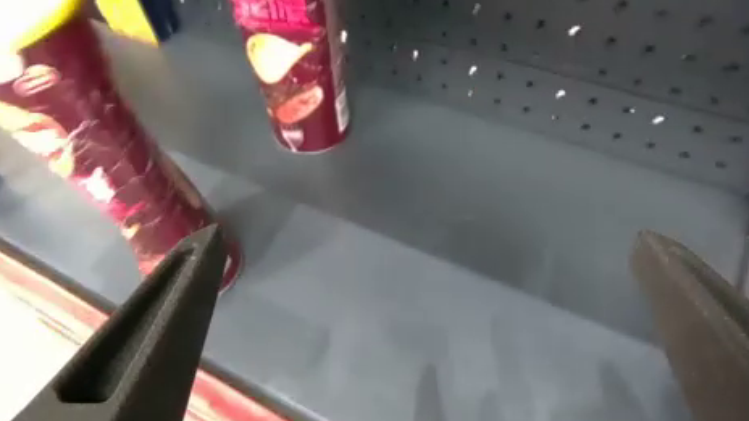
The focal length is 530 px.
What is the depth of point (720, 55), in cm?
33.7
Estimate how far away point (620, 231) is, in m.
0.389
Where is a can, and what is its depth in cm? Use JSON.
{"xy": [284, 0], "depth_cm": 34.4}
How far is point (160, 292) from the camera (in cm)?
10.0
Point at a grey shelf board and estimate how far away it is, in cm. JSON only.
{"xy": [431, 312], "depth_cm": 36.3}
